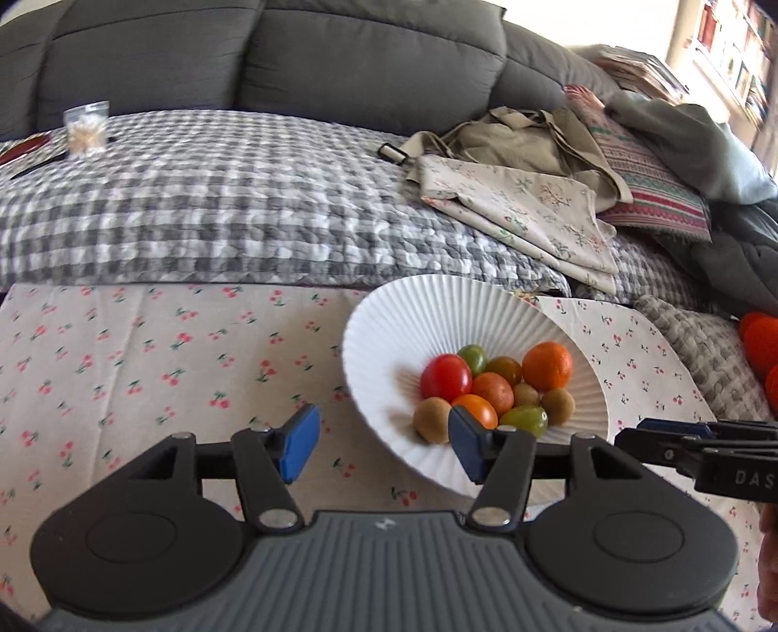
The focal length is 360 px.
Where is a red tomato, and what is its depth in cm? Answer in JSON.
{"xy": [447, 378], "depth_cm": 24.5}
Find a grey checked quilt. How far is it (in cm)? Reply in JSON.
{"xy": [201, 196], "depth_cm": 31.0}
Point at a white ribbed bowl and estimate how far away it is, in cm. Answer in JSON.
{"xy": [414, 319], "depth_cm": 29.7}
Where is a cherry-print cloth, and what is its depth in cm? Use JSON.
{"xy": [109, 369], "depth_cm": 21.7}
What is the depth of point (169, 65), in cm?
52.7
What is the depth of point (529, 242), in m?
0.419
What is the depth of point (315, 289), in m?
0.330
